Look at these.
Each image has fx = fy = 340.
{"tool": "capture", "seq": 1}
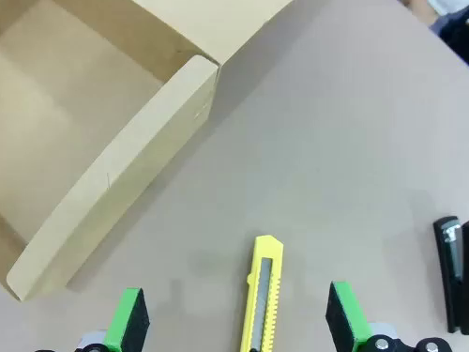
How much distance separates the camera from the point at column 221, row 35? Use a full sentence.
The point at column 221, row 35 lies at roughly 8.0in from the camera.

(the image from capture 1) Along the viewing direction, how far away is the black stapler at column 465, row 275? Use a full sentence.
The black stapler at column 465, row 275 lies at roughly 10.0in from the camera.

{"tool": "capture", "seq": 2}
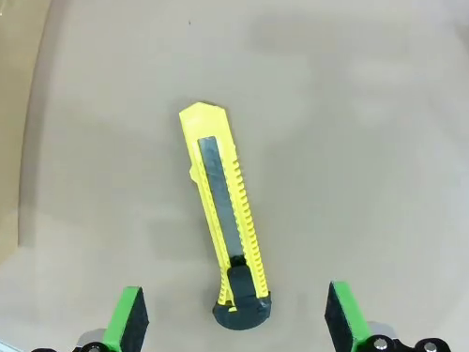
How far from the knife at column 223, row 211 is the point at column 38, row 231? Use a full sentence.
The actual distance between the point at column 38, row 231 and the knife at column 223, row 211 is close to 5.0in.

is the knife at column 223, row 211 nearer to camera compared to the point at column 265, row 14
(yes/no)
no

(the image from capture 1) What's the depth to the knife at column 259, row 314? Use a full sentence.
Judging by eye, the knife at column 259, row 314 is 9.9in from the camera.

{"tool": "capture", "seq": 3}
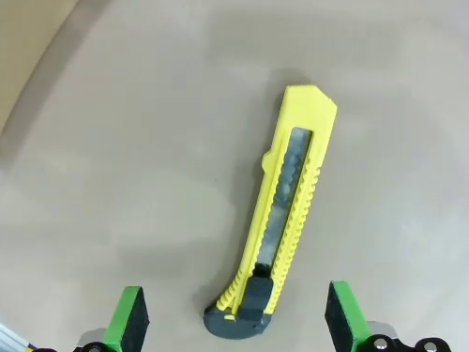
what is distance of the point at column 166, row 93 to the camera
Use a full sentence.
The range from the camera to the point at column 166, row 93 is 5.4in.

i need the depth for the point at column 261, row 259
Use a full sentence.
From the lens, the point at column 261, row 259 is about 6.6in away.

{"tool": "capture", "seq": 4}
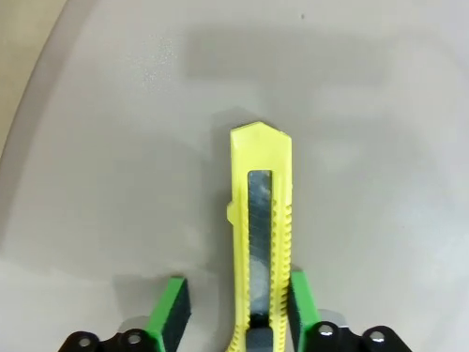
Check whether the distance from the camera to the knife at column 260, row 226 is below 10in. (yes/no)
yes

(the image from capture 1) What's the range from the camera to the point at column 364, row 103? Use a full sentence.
Looking through the camera, the point at column 364, row 103 is about 12.0in away.

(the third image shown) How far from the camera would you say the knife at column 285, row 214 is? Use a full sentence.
The knife at column 285, row 214 appears at a camera distance of 6.2in.

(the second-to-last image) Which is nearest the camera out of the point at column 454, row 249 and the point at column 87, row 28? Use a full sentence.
Comparing the point at column 454, row 249 with the point at column 87, row 28, the nearer to the camera is the point at column 87, row 28.

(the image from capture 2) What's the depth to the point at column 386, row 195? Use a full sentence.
The distance between the lens and the point at column 386, row 195 is 7.2in.

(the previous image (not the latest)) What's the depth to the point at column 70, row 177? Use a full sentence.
From the lens, the point at column 70, row 177 is about 6.0in away.

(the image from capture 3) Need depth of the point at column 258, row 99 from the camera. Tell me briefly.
The point at column 258, row 99 sits 5.5in from the camera.

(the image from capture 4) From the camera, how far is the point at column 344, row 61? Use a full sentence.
The point at column 344, row 61 lies at roughly 4.8in from the camera.

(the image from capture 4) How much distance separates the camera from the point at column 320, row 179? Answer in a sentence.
The distance from the camera to the point at column 320, row 179 comes out to 5.4in.

